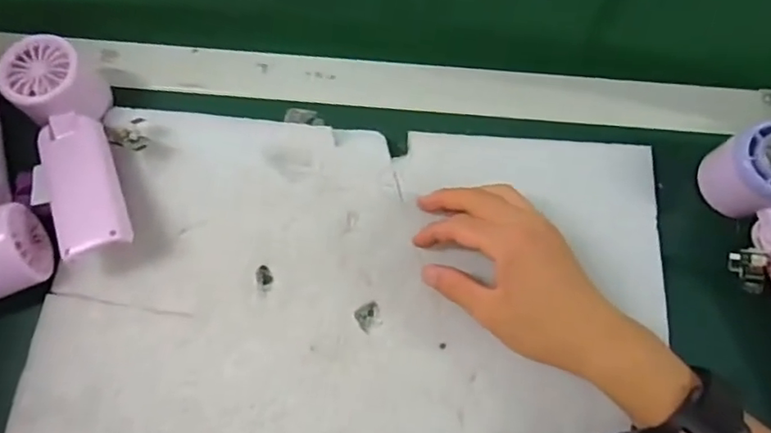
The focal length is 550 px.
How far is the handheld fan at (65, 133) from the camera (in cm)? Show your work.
Opposite edges: (34, 35), (105, 245)
Real size ≈ 15.1 cm
Apparent size = sqrt((105 - 34)^2 + (245 - 35)^2) = 222 px
Distance from the camera = focal length * real size / apparent size = 550 * 15.1 / 222 = 37.4 cm
